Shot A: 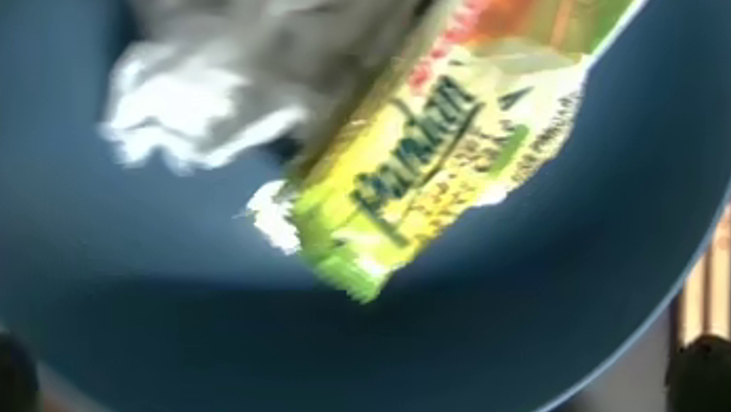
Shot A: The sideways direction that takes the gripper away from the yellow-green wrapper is left.
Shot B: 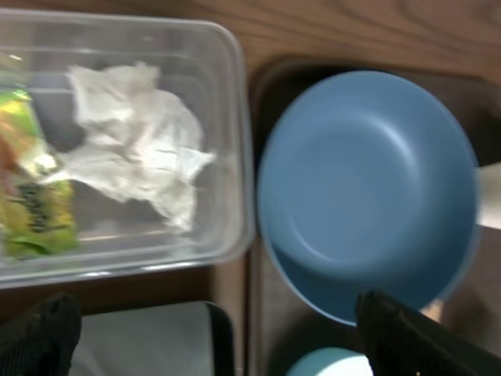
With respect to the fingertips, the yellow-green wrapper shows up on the left side of the frame.
